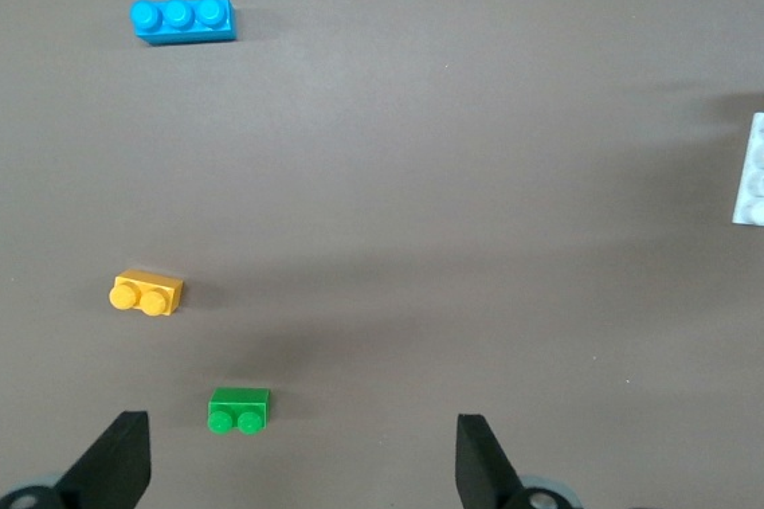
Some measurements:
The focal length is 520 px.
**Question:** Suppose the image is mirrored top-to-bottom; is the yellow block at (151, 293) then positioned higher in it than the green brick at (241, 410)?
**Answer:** no

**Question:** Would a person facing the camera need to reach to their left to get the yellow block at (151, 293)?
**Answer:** no

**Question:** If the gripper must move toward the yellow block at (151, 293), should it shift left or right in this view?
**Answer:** left

